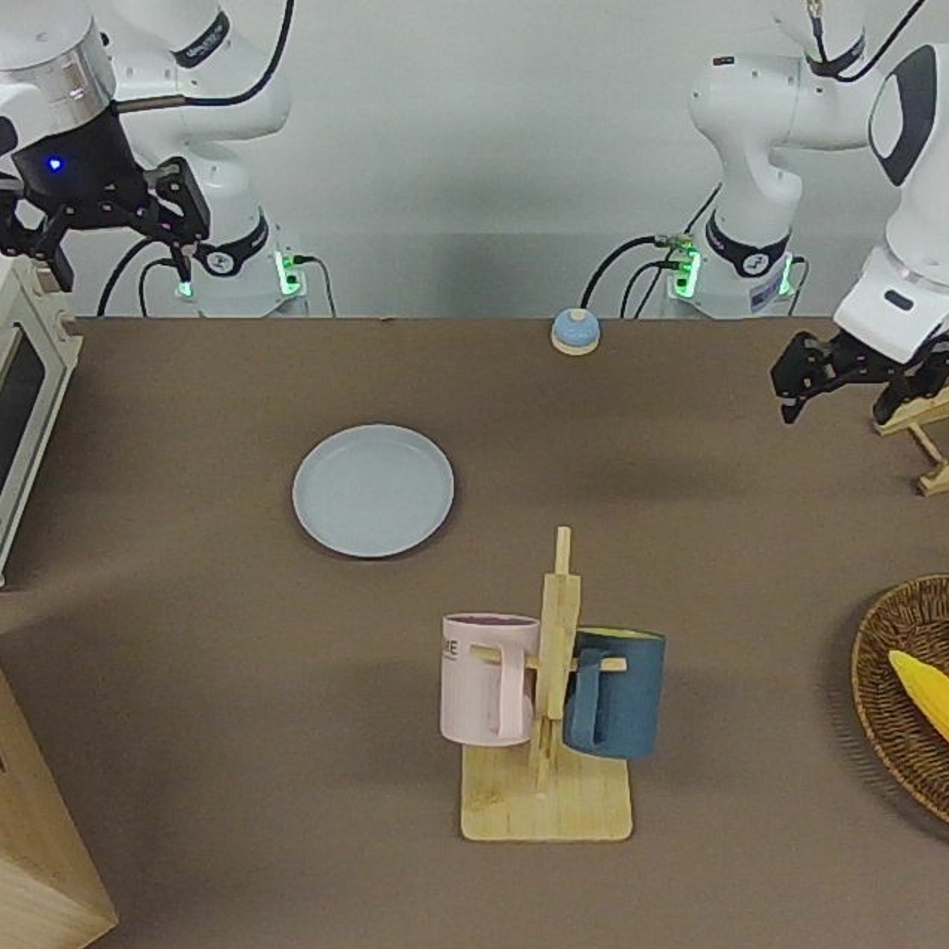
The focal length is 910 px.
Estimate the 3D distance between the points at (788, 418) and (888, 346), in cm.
18.1
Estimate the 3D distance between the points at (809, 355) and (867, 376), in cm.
7.0
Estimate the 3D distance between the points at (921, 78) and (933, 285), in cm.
14.6
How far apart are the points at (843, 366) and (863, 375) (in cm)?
1.8
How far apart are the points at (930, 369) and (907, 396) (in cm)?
3.2
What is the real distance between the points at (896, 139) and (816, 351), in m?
0.18
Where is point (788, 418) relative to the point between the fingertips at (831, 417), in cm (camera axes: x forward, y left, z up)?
-2.1, 4.8, -0.3
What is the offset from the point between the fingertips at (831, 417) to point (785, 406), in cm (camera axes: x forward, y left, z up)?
-2.8, 5.3, 0.8
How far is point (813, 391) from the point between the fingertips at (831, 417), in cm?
6.9
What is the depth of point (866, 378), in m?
0.81
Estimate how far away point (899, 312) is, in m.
0.67
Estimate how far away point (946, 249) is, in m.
0.65
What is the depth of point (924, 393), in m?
0.83
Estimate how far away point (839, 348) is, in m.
0.78
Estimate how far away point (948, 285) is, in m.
0.67
